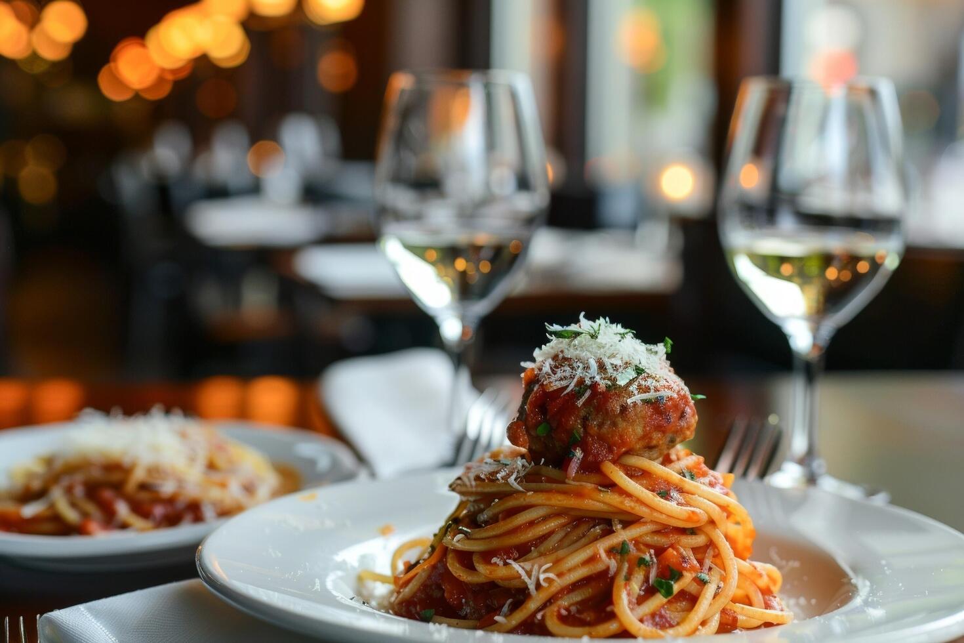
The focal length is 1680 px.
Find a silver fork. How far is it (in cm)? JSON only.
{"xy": [483, 425], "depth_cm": 79.6}
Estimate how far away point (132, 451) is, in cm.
76.5
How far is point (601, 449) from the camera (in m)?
0.585
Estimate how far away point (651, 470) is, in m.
0.594
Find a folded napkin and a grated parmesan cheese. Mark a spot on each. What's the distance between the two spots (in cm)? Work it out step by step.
Folded napkin: at (393, 408), depth ≈ 94.5 cm
Grated parmesan cheese: at (603, 361), depth ≈ 58.8 cm
Gap in the image plane ≈ 9.9 cm
Depth gap = 94.5 − 58.8 = 35.7 cm
Straight-line distance = √(gap in the image plane² + depth gap²) = √(9.9² + 35.7²) = 37.0 cm
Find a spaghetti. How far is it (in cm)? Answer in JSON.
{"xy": [590, 528], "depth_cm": 60.1}
